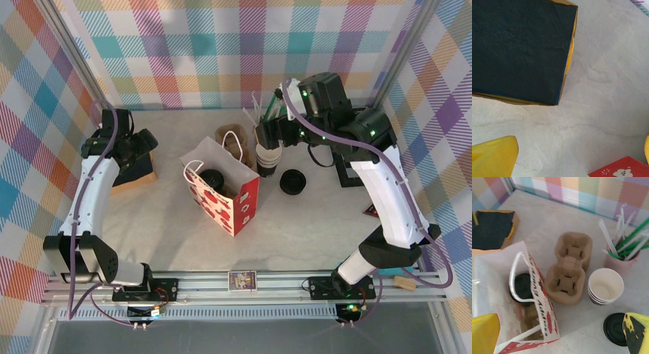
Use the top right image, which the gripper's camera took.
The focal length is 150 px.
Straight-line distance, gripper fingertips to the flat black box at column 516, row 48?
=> The gap is 234 mm.
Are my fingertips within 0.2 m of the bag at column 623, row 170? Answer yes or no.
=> no
